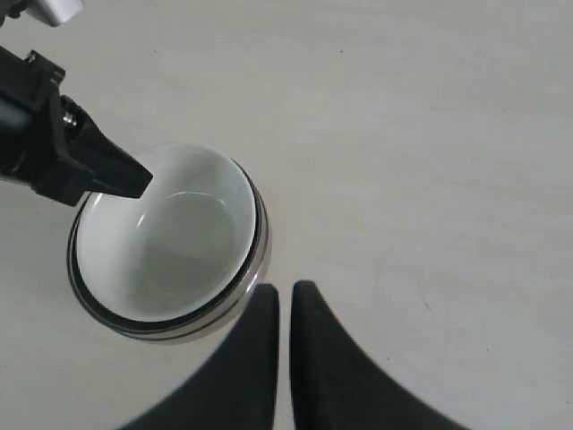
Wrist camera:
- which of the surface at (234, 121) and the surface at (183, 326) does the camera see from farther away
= surface at (234, 121)
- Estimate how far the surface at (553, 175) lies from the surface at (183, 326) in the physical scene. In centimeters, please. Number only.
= 31.4
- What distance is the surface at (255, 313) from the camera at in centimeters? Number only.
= 9.6
